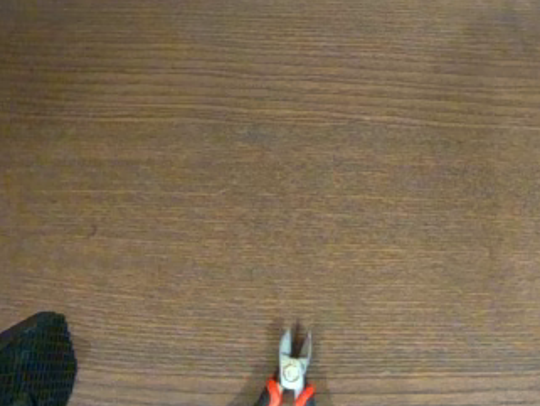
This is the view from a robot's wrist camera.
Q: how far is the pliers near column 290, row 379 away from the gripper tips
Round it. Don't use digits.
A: Eight inches
